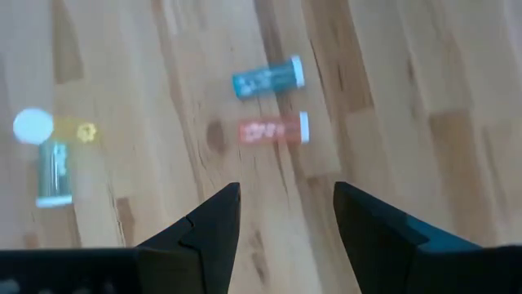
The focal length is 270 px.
Question: Should the TCP slide left or right to align with the white cap at <33, 125>? Answer in a sentence.
Answer: To grasp the white cap at <33, 125>, the jaws have to slide left.

Question: 14cm forward along the gripper axis — would that still leave it short of the white cap at <33, 125>?
Answer: no

